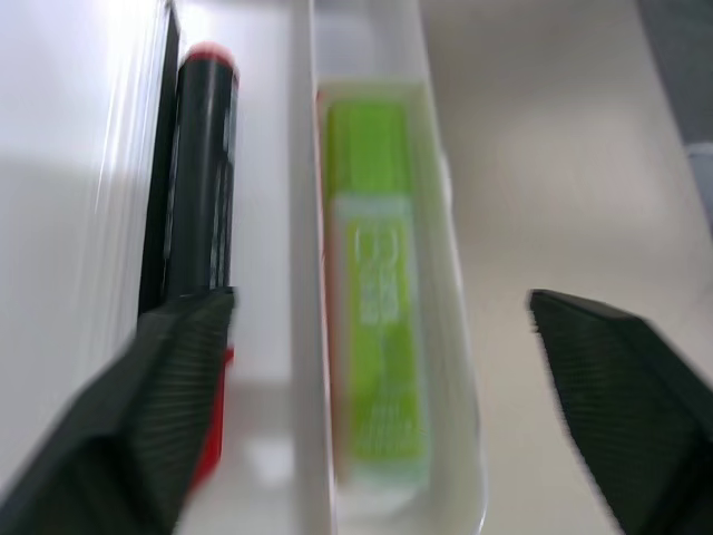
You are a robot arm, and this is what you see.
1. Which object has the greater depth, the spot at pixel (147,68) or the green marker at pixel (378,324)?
The spot at pixel (147,68), it's more distant.
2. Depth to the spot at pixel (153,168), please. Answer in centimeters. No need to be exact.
It's about 13 cm away.
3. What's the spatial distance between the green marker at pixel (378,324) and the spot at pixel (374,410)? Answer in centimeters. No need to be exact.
Just about 2 cm.
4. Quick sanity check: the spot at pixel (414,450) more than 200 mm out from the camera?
nope
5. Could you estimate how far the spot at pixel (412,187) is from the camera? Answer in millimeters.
About 136 mm.
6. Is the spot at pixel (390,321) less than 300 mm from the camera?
yep
